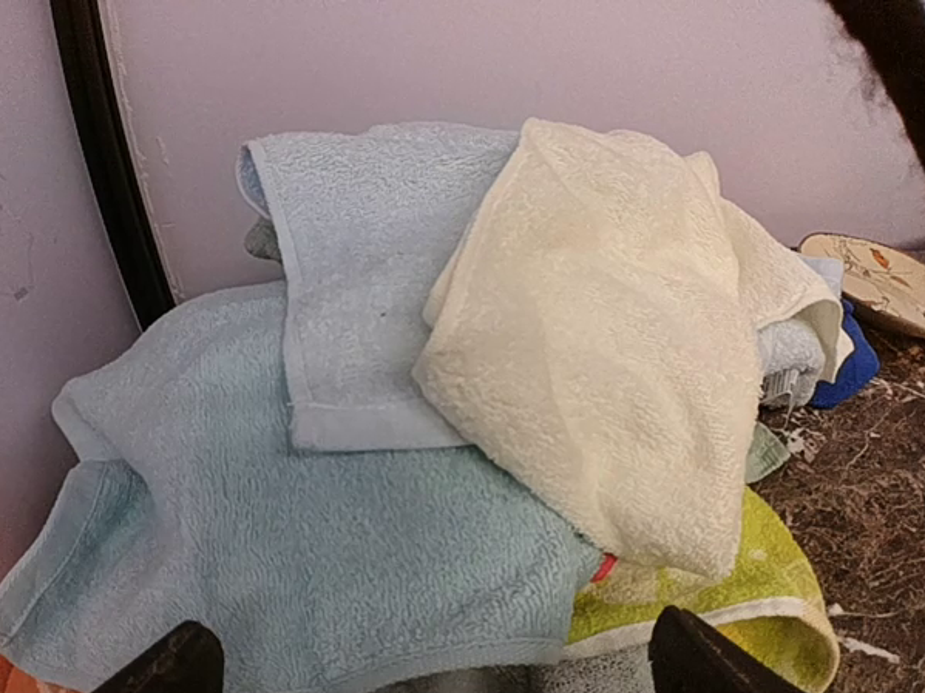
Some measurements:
To reach the cream-white cloth towel at (x=604, y=292) from the image centre, should the gripper move away from or towards the image's left edge?
away from
Which half, bottom or top, does the cream-white cloth towel at (x=604, y=292) occupy after the frame is given a three-quarter turn anticlockwise?
bottom
After a quarter turn to the right, which edge would the yellow towel at (x=769, y=608) be closer to, the bottom or top?
bottom
